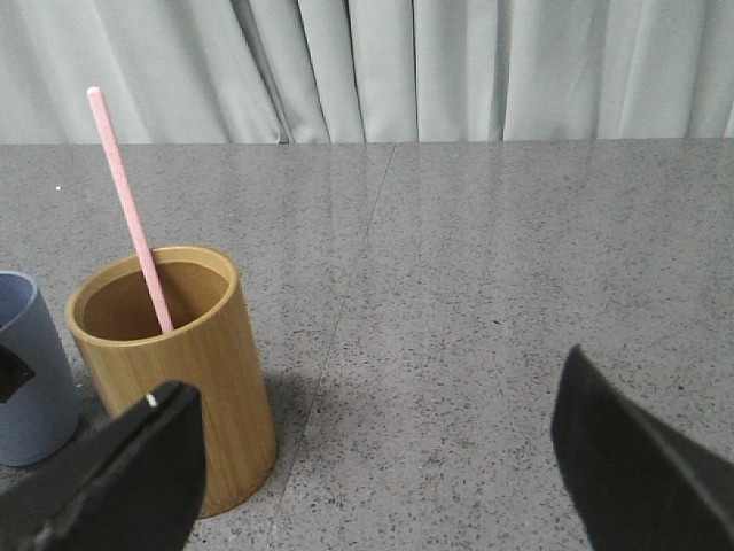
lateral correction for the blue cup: left
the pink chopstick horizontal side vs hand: left
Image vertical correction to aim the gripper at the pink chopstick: up
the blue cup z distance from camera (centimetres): 33.5
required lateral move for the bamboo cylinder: left
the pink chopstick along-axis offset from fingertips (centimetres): 20.4
